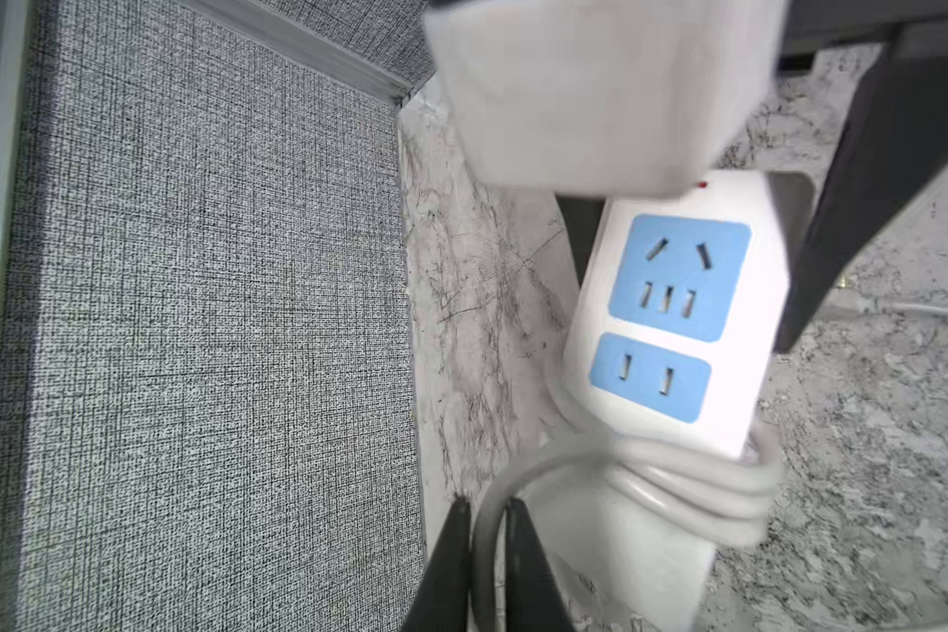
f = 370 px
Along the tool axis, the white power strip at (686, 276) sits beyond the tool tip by 4.0 centimetres.
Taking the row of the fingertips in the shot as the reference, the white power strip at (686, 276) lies above it.
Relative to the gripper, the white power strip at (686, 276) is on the right.
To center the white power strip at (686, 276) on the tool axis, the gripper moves 6.1 centimetres to the right and 4.6 centimetres up.
